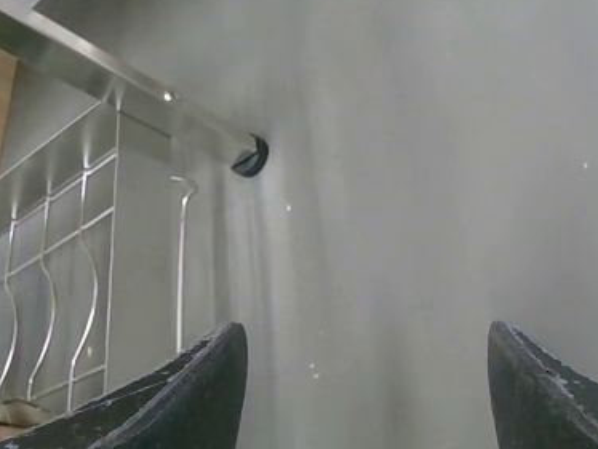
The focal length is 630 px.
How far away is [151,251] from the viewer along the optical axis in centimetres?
28.4

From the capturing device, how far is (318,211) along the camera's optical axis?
304mm

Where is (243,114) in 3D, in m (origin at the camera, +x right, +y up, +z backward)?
(-0.031, 0.063, -0.371)

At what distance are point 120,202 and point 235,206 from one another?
0.078m

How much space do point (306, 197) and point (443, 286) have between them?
0.096 meters

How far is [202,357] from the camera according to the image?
0.118 meters

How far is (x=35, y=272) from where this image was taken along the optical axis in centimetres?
45.9

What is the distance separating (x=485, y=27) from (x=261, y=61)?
0.148 m

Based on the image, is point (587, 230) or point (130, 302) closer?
point (587, 230)

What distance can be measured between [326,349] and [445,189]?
86mm

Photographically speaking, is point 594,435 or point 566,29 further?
point 566,29

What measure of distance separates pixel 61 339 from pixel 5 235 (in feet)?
0.321

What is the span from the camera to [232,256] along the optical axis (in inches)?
13.24

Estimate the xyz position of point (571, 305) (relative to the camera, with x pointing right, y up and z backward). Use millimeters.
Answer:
(94, -28, -206)

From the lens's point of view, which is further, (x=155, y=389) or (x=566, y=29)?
(x=566, y=29)

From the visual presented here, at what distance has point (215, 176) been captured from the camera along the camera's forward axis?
1.211 feet

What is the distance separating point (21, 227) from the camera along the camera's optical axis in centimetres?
45.7

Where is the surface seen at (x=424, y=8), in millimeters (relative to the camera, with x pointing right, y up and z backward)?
(61, 104, -301)

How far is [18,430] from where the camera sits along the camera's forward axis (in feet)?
0.724

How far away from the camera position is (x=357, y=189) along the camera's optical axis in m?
0.293

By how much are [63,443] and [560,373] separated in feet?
0.256

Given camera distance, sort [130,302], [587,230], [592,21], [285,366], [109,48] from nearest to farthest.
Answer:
1. [587,230]
2. [592,21]
3. [130,302]
4. [285,366]
5. [109,48]

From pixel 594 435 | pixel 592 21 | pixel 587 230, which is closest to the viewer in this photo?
pixel 594 435
